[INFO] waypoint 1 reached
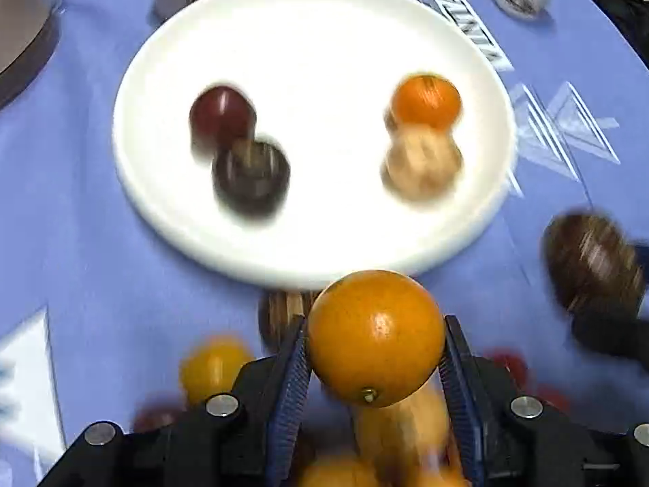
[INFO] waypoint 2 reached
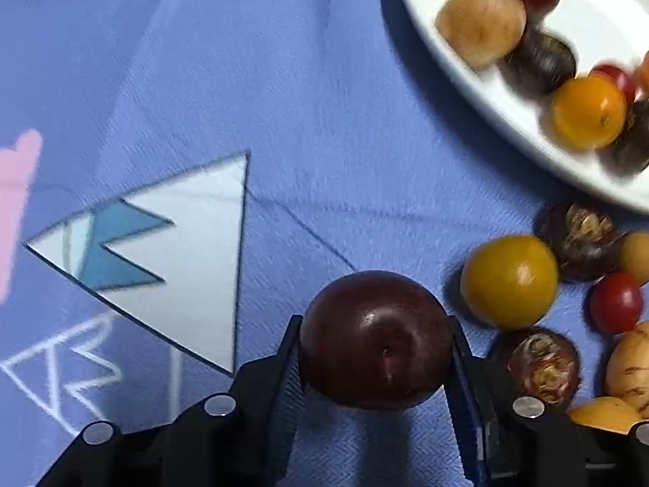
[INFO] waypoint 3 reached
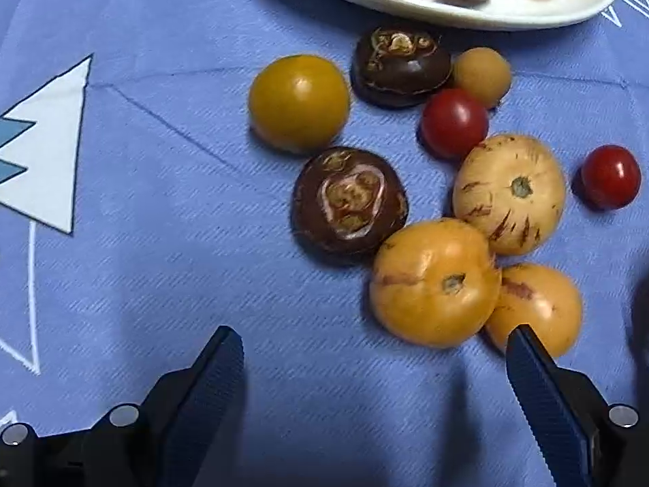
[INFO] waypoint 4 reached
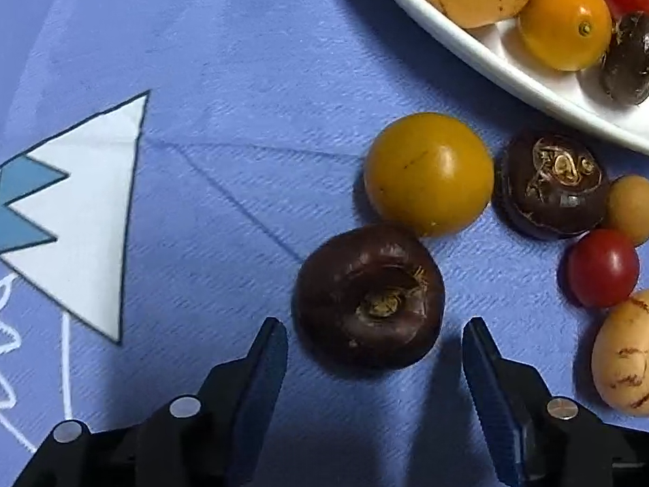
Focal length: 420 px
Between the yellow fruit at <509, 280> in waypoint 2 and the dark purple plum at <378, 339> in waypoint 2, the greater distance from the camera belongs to the yellow fruit.
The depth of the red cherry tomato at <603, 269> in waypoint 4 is 124 millimetres.
